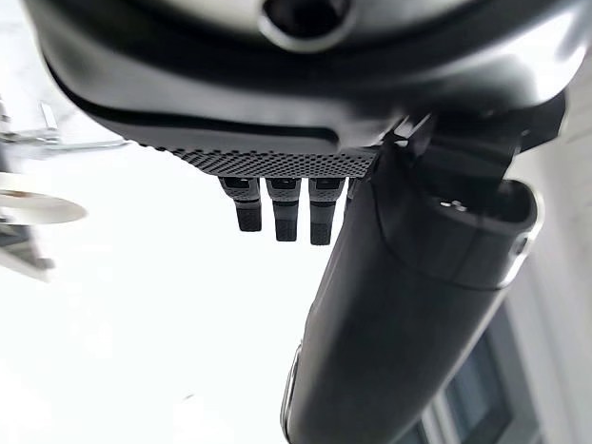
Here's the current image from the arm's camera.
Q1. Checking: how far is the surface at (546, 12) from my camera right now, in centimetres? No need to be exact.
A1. 4 centimetres.

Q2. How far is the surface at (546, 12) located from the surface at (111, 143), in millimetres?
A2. 953 millimetres.

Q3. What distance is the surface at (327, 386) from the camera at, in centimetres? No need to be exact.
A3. 8 centimetres.

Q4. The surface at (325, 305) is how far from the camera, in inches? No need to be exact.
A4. 3 inches.

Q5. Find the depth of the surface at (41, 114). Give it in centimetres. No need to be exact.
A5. 75 centimetres.

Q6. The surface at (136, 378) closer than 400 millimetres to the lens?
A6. No.

